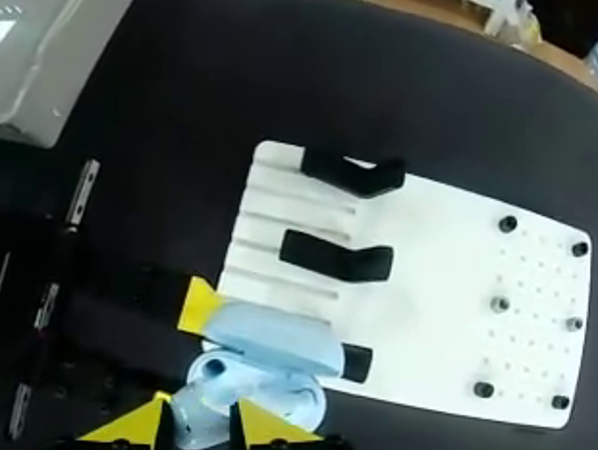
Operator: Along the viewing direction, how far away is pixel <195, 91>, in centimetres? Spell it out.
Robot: thirty-one centimetres
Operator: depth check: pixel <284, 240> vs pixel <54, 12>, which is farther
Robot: pixel <54, 12>
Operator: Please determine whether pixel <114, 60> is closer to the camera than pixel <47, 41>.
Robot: no
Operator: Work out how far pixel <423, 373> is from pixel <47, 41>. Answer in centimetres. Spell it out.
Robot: thirty-five centimetres
